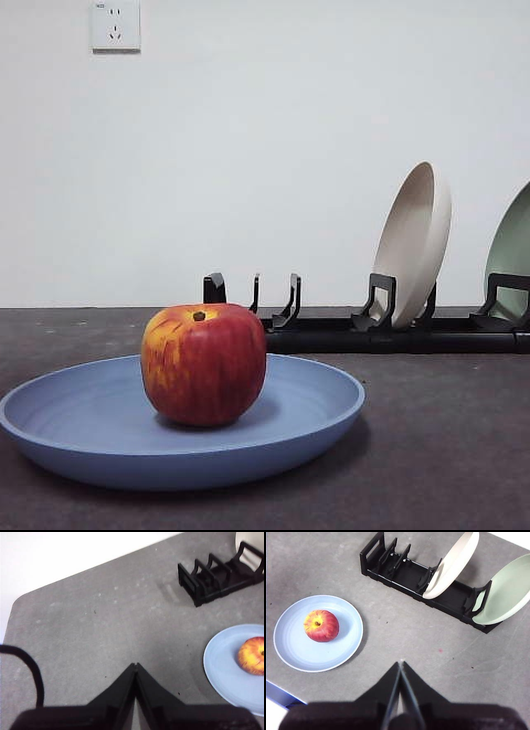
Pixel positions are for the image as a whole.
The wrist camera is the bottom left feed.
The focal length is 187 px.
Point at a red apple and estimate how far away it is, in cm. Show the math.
Pixel: (251, 655)
Edges: (250, 638), (250, 673)
Size in the image = 673 − 638 = 35 px
True size ≈ 6.7 cm
Depth = focal length × true size / size in the image = 187 × 6.7 / 35 = 35.8 cm
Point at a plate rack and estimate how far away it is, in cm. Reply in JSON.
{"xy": [214, 577], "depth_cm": 47.7}
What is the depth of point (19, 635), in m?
0.662
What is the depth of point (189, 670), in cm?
42.3
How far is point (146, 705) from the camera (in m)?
0.082
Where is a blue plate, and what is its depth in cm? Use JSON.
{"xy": [224, 668], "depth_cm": 40.1}
